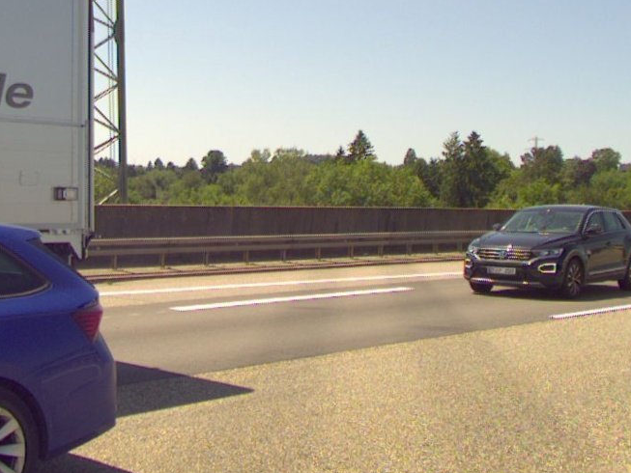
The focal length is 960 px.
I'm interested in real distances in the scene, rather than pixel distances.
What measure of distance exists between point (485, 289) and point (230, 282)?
180 inches

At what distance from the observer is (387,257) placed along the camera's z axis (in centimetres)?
2580

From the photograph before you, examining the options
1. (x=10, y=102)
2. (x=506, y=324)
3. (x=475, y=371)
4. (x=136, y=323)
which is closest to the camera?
(x=10, y=102)

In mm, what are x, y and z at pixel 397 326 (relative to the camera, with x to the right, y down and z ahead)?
(933, 1049, 12013)

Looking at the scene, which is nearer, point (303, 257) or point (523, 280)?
point (523, 280)

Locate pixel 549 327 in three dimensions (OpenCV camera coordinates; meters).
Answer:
(2.78, 1.07, 12.57)

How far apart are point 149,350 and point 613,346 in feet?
16.2

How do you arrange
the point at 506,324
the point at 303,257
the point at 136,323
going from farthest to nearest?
the point at 303,257
the point at 506,324
the point at 136,323

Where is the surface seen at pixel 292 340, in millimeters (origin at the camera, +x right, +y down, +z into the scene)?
(-283, 1092, 10635)

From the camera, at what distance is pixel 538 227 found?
17.8 m

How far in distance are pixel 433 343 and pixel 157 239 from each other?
393 inches

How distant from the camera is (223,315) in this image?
12.7 m

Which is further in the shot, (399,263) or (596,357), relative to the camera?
(399,263)

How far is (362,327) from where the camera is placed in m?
11.7

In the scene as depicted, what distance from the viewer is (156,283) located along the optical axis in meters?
17.7

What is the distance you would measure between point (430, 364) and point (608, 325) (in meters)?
4.23

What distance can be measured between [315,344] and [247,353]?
3.74ft

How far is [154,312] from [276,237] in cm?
979

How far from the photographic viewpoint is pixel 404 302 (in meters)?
14.9

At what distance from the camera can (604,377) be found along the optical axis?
9047 millimetres

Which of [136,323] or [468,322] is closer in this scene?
[136,323]

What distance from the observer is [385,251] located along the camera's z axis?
89.5ft

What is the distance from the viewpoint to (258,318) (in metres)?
12.6
